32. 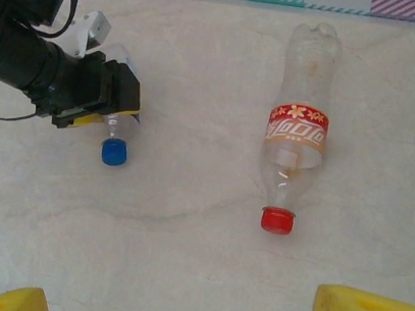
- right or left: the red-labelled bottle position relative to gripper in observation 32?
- Right
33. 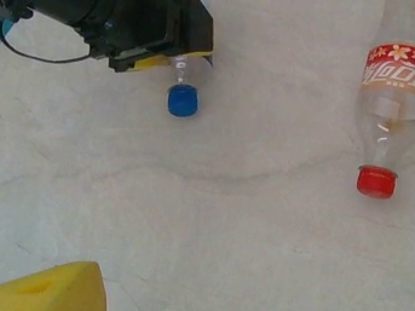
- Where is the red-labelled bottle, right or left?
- Right
